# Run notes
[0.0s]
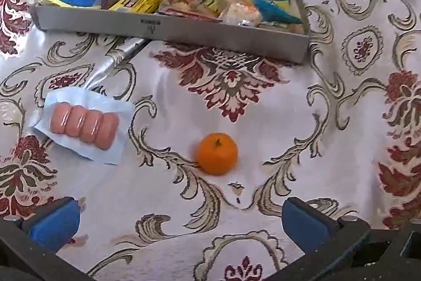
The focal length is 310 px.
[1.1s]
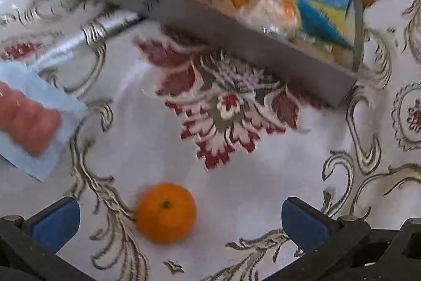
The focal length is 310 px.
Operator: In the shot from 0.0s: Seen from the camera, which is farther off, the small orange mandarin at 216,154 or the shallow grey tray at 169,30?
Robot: shallow grey tray
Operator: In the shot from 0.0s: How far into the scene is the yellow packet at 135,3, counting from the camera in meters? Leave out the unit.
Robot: 0.409
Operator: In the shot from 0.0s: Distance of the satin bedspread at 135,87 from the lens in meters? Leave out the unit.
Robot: 0.317
